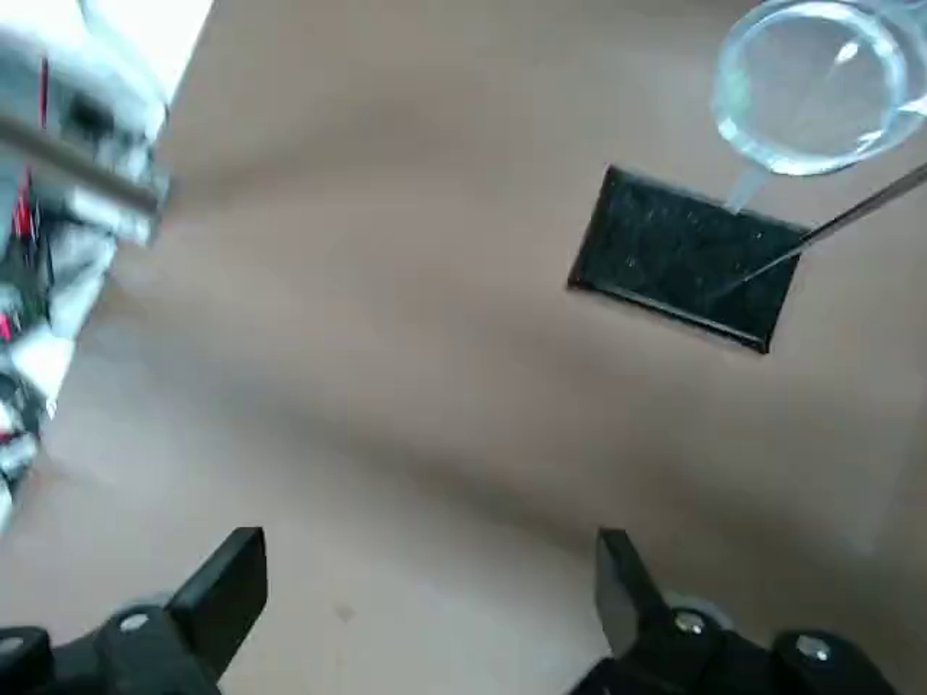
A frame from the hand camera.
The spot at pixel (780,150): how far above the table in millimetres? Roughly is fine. 315 mm
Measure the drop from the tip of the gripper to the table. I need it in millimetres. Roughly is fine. 426 mm
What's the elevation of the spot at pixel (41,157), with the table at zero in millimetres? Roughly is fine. 161 mm
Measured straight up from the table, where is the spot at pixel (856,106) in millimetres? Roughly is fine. 311 mm
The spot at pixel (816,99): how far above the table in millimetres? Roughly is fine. 309 mm
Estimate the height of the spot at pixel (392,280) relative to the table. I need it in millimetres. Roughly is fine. 0 mm
